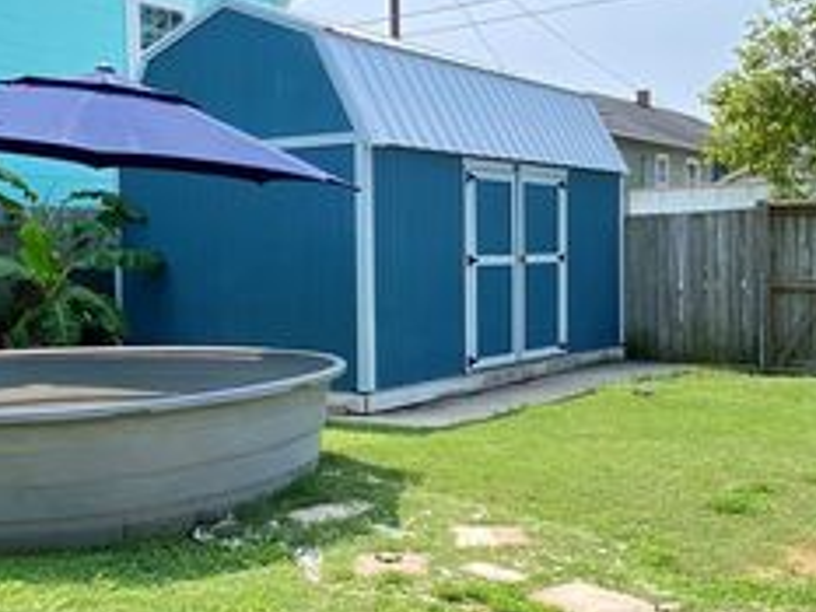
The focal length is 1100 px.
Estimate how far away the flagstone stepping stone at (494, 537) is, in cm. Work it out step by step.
Endpoints: (453, 537), (528, 537)
Physical span ≈ 33.9 cm
Span in pixels = 528 - 453 = 75 px
Distance from the camera = focal length × physical span / span in pixels = 1100 × 33.9 / 75 = 497.2 cm
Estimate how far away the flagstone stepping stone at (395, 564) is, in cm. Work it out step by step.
Endpoints: (353, 565), (429, 564)
Physical span ≈ 31.0 cm
Span in pixels = √((429 - 353)² + (565 - 564)²) = 76 px
Distance from the camera = focal length × physical span / span in pixels = 1100 × 31.0 / 76 = 448.7 cm
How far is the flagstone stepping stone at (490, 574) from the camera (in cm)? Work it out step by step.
Endpoints: (462, 565), (526, 581)
Physical span ≈ 26.0 cm
Span in pixels = √((526 - 462)² + (581 - 565)²) = 66 px
Distance from the camera = focal length × physical span / span in pixels = 1100 × 26.0 / 66 = 433.3 cm
